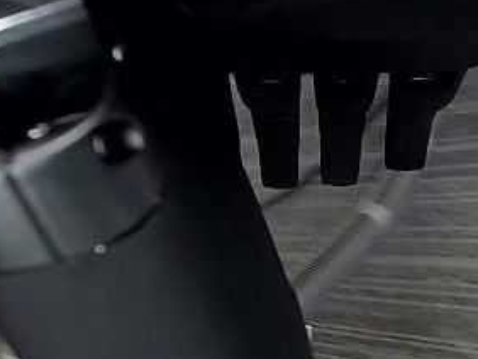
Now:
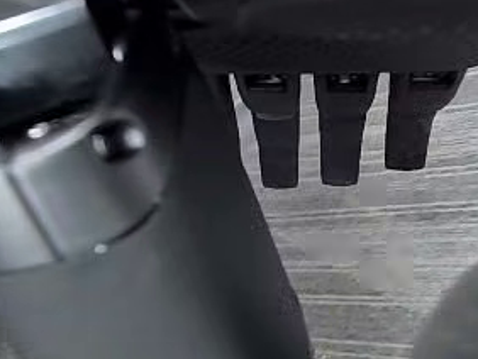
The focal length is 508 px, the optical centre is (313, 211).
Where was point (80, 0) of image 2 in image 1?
on the gripper
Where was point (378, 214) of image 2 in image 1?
[473, 352]
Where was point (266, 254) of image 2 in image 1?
on the gripper
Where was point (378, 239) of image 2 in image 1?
out of view
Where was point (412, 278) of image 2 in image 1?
out of view
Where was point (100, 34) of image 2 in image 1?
on the gripper
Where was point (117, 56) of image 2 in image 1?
on the gripper
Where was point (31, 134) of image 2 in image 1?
on the gripper
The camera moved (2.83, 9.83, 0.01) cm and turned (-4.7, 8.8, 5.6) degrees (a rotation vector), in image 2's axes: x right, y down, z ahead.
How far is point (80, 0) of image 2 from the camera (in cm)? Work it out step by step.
In image 1: it moves with the camera, so can't triangulate
Depth ≈ 4.7 cm
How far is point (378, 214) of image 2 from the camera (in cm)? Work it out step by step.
In image 1: (473, 352)
Lens distortion: small
Without the rotation = (473, 352) rotated by (4.7, -8.8, -5.6) degrees = (399, 292)
Disparity in y = 292 − 214 = 78 px
Pixels from centre = 292 − 211 = 81 px
Depth = (focal length × move down − pixels from centre × move ahead) / disparity = (508 × 9.83 − 81 × 0.01) / 78 = (4993.64 − 0.81) / 78 = 4992.83 / 78 = 64.0 cm
